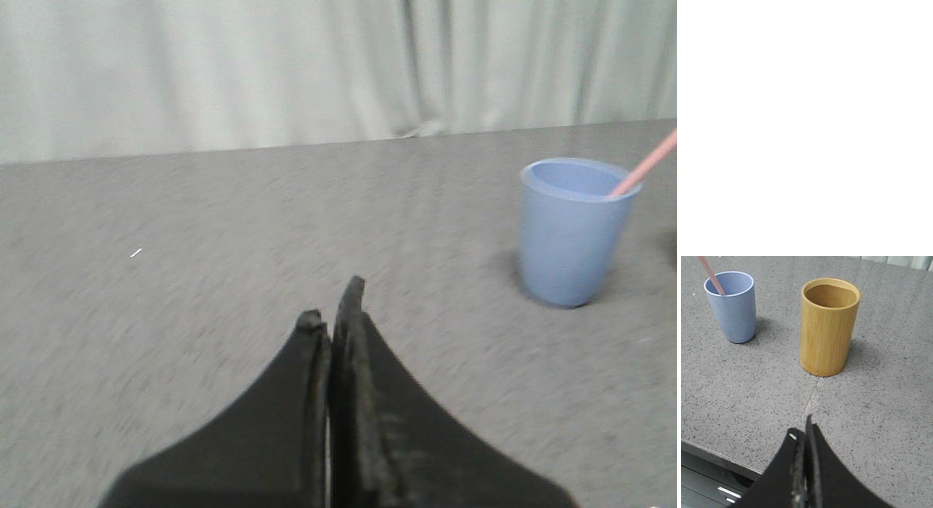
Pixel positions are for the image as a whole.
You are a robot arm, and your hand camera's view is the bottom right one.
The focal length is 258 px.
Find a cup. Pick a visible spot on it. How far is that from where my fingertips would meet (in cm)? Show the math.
Where the fingertips would meet: at (805, 446), depth ≈ 11.7 cm
Cup: at (732, 305), depth ≈ 40.7 cm
Ahead = object depth - fingertip depth = 40.7 - 11.7 = 29.0 cm
Right of the fingertips ≈ -10.7 cm
Down from the fingertips ≈ -14.2 cm
Total distance = √(ahead² + right² + down²) = √(29.0² + (-10.7)² + (-14.2)²) = 34.0 cm
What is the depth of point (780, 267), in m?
0.688
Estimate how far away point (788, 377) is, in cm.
42.6
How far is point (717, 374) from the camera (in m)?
0.429
